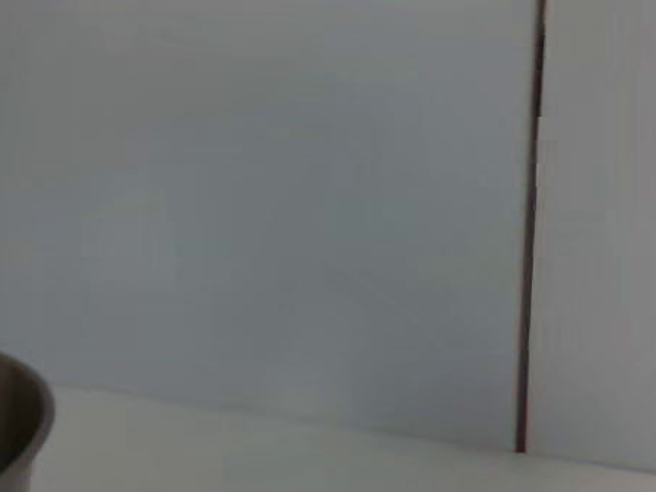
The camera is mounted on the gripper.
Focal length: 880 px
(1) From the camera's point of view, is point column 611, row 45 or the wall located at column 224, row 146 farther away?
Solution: the wall located at column 224, row 146
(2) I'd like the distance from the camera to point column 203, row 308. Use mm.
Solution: 511 mm
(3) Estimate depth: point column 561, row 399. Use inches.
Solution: 18 in
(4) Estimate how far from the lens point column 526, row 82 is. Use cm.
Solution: 43 cm
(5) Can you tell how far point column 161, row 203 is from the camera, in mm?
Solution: 509 mm
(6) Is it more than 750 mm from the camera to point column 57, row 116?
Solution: no
